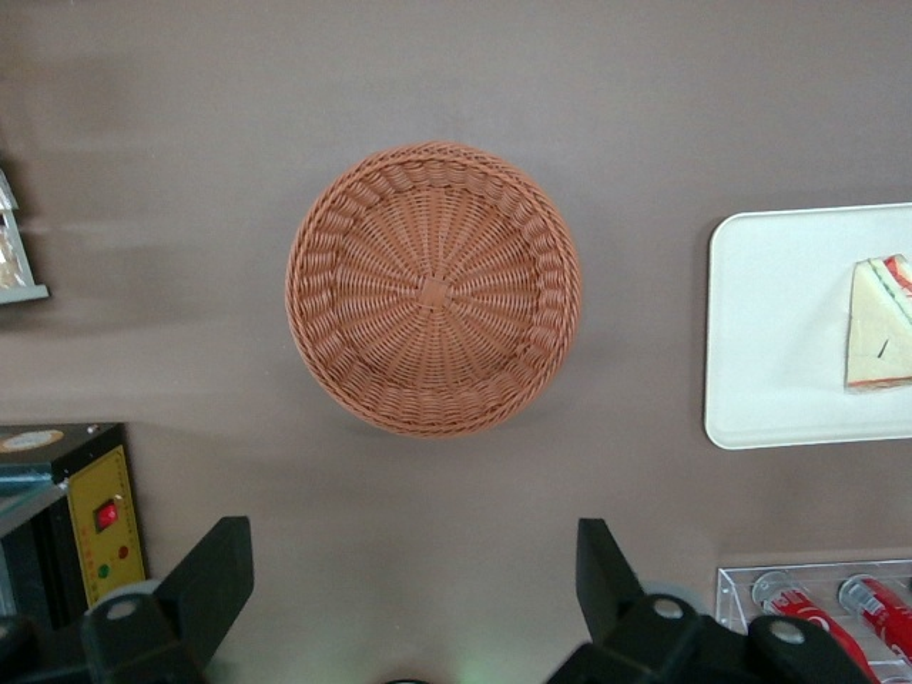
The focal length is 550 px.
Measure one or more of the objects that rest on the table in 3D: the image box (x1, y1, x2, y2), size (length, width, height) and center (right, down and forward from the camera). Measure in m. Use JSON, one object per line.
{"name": "round wicker basket", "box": [285, 142, 581, 437], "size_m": [0.282, 0.281, 0.060], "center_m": [-0.022, -0.049, 0.574]}

